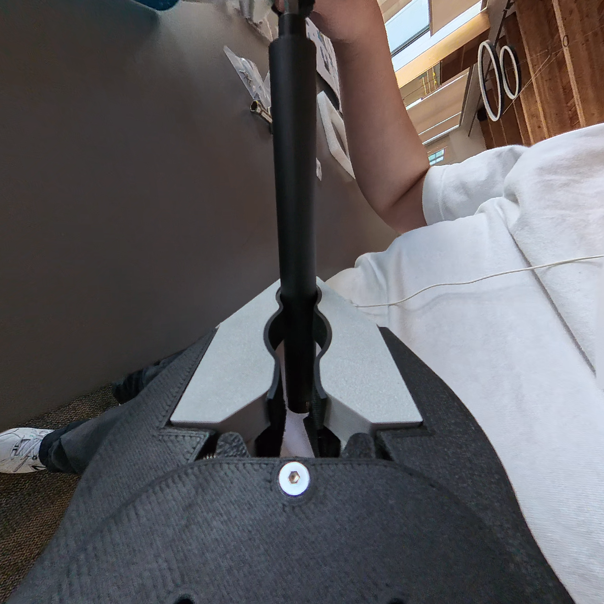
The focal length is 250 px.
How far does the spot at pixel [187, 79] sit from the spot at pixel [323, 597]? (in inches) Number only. 10.4
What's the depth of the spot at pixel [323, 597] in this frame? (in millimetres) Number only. 37
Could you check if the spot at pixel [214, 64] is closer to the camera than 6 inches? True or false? False.
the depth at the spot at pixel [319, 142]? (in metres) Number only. 0.405
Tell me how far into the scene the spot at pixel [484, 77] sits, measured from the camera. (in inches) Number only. 143.3
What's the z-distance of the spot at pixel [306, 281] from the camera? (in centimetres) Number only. 10.8
